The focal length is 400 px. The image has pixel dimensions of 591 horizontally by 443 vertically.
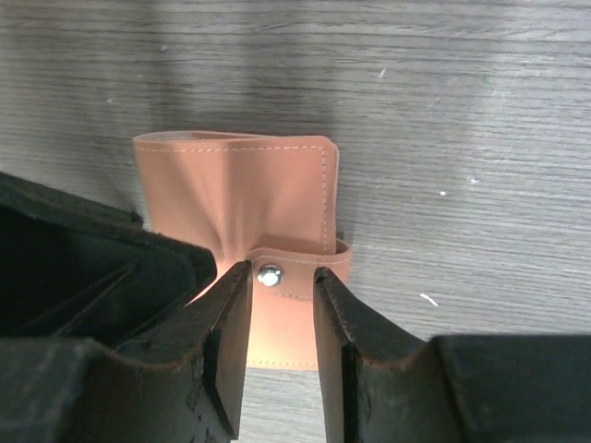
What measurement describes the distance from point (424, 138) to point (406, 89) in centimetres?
1.9

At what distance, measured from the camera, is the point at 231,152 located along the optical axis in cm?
13.7

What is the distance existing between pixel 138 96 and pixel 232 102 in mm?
38

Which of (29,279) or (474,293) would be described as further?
(474,293)

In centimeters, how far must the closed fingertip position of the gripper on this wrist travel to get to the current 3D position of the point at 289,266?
0.5

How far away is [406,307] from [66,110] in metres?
0.170

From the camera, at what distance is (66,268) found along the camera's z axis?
10.4cm

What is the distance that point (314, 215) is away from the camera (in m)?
0.145

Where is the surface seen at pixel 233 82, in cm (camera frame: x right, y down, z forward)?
(-2.3, -5.2, 14.9)

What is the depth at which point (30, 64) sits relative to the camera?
0.157 meters

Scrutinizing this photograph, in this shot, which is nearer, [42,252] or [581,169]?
[42,252]

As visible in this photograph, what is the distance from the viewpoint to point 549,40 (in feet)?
0.421

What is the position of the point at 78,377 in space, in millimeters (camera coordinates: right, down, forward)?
(-18, 13, 33)

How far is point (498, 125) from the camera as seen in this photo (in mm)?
142

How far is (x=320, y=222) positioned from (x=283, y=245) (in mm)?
17

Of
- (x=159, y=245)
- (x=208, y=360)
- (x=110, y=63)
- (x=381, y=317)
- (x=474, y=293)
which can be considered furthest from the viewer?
(x=474, y=293)

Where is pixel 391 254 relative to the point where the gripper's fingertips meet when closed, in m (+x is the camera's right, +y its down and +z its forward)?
(0.047, -0.006, 0.021)

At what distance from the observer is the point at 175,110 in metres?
0.157

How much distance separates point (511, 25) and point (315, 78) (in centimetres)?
6.5

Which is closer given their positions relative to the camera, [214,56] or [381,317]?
[381,317]

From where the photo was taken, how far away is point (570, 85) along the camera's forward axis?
5.23 inches

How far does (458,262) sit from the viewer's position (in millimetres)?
168

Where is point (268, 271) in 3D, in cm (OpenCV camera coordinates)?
(-1.0, 1.9, 15.2)

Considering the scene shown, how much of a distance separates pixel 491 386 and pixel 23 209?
0.325 ft

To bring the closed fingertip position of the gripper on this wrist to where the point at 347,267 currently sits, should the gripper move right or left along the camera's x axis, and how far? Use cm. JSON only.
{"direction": "right", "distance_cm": 2.7}

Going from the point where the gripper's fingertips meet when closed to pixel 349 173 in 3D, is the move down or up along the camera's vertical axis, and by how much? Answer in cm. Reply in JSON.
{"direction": "up", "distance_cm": 3.9}

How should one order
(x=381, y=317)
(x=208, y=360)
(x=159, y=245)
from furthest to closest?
(x=159, y=245)
(x=381, y=317)
(x=208, y=360)
